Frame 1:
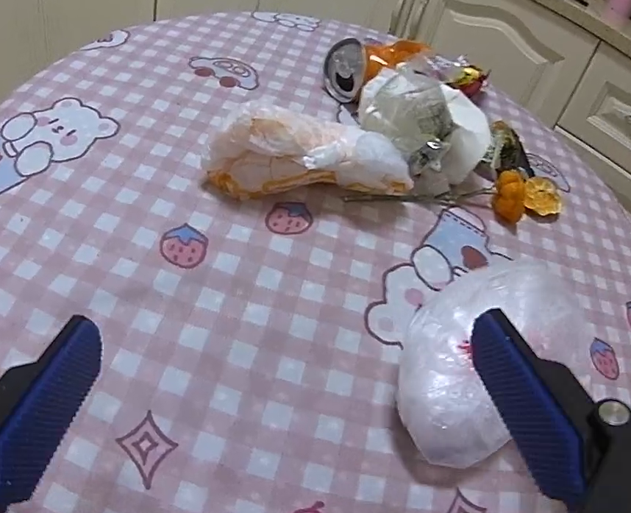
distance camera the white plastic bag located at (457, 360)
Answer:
185 millimetres
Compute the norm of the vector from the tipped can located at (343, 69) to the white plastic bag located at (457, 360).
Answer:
263 millimetres
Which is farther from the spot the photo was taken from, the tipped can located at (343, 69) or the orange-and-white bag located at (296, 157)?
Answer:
the tipped can
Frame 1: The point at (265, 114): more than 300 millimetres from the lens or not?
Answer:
no
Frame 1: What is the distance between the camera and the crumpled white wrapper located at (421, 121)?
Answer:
293 millimetres
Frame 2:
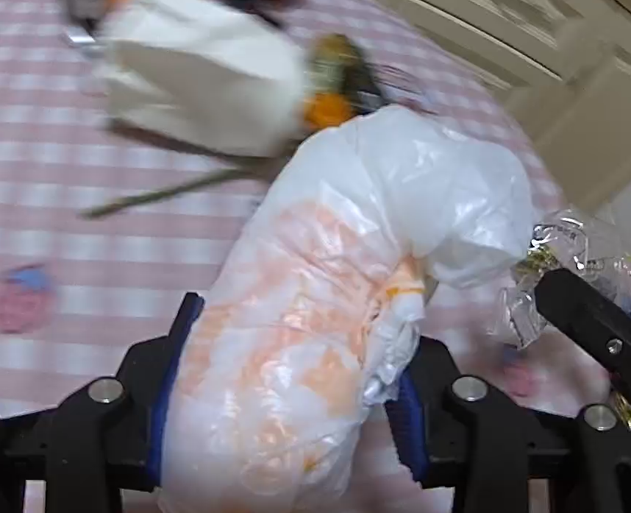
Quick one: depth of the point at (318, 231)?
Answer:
94 millimetres
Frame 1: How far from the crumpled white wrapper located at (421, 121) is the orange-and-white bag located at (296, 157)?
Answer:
99 millimetres
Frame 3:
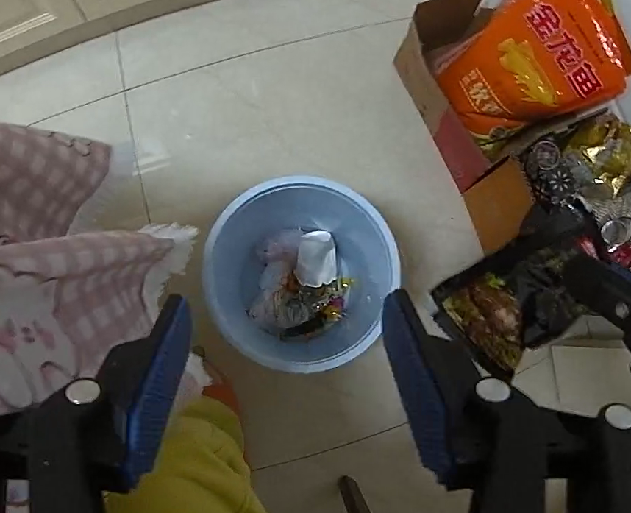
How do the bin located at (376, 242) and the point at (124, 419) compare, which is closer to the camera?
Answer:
the point at (124, 419)
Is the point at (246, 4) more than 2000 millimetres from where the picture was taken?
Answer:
no
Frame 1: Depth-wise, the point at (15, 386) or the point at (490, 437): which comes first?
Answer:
the point at (15, 386)
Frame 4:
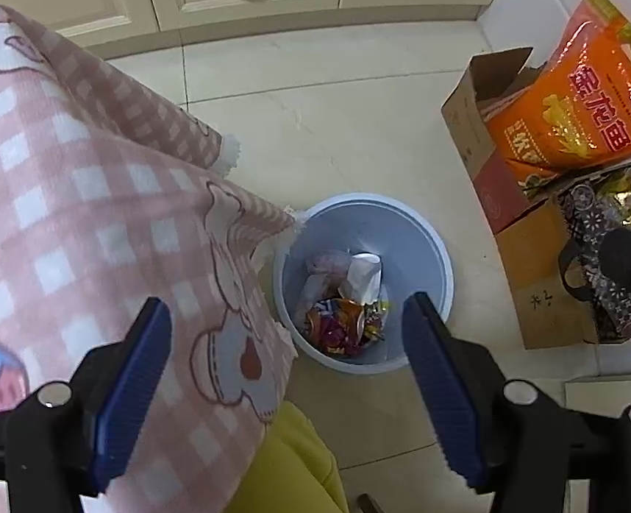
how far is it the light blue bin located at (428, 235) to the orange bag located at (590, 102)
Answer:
406 millimetres
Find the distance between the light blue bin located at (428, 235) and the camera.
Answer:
626 millimetres
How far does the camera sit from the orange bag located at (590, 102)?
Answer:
664 millimetres
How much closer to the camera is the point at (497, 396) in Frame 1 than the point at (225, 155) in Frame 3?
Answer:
733 millimetres
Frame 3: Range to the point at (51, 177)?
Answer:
318 millimetres
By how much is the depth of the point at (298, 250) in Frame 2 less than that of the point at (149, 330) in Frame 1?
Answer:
110 millimetres
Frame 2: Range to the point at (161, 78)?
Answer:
176 millimetres
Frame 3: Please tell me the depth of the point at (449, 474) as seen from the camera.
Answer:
69 millimetres
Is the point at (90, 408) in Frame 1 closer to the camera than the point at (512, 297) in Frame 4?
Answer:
yes
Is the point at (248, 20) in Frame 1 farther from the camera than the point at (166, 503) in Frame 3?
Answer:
yes
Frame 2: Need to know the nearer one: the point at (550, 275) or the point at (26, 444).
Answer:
the point at (26, 444)
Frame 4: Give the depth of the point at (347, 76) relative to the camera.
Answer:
965 millimetres
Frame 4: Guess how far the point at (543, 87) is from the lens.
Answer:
714 millimetres
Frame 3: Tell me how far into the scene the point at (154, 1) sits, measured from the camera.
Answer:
786 millimetres
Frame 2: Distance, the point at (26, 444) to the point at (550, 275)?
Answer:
156 millimetres
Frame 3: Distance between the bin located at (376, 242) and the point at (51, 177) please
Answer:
414 millimetres
